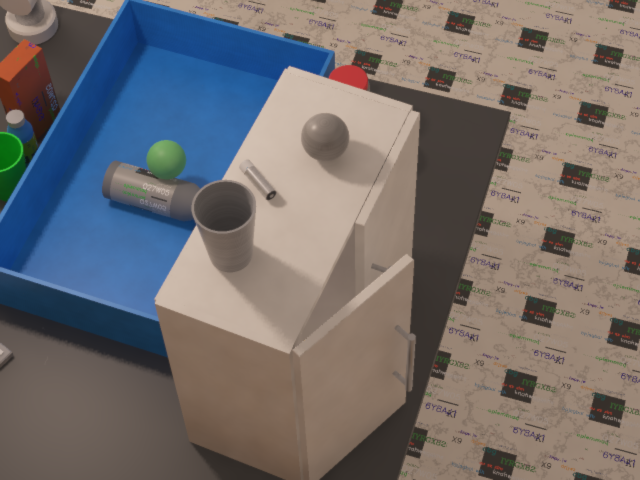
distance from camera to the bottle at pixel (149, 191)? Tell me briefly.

Approximately 2.34m.

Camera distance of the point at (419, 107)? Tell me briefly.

It's about 2.51m away.

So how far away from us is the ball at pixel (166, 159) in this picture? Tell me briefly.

Maybe 2.31m.

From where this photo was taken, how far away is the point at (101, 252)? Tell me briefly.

The depth is 2.35m.

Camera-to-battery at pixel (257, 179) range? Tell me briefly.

Looks like 1.88m.

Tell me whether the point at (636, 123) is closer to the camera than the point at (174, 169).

No

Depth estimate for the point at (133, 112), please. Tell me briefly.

Looks like 2.51m.

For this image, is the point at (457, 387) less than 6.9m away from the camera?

Yes

